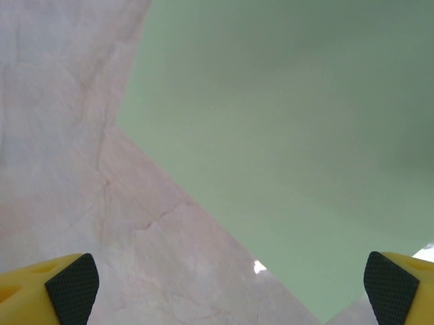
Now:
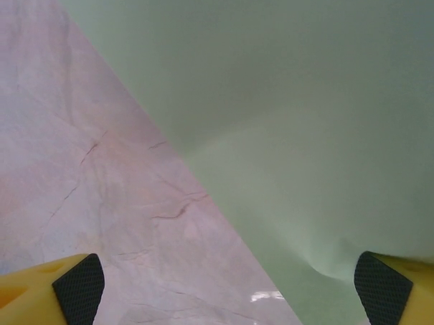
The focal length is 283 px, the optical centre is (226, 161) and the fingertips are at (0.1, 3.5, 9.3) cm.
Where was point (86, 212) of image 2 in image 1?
[94, 224]
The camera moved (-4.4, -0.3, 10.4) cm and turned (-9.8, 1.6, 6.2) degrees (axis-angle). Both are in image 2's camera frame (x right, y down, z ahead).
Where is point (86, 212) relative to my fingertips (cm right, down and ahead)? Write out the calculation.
Match in image 1: (94, 224)
Lens distortion: small
Corrected for the turn = (94, 224) rotated by (9.8, -1.6, -6.2) degrees = (93, 189)
Parallax in y = 189 - 212 = -23 px
Pixels from centre = 189 - 161 = 28 px
Depth = (focal length * move down - pixels from centre * move ahead) / parallax = (283 * (-0.3) - 28 * 10.4) / (-23) = (-84.9 - 291.2) / (-23) = -376.1 / (-23) = 16.4 cm
Right of the camera = (x - centre x) * depth / focal length = (86 - 226) * 16.4 / 283 = -8.1 cm
Down from the camera = (y - centre y) * depth / focal length = (212 - 161) * 16.4 / 283 = 3.0 cm
Offset = (right, down, depth) - fingertips = (-8.1, 3.0, 16.4) - (0.1, 3.5, 9.3) = (-8.2, -0.5, 7.1) cm
Between the fingers? no
